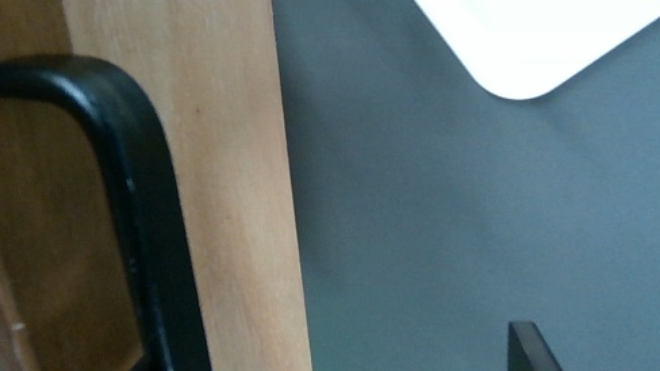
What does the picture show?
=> A close view of a grey surface beside a light wooden edge, with a curved black bar on the left and a rounded white corner at the top right.
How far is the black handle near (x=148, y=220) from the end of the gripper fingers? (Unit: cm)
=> 7.5
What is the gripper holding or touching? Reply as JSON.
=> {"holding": null, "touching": null}
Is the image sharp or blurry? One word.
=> Blurry
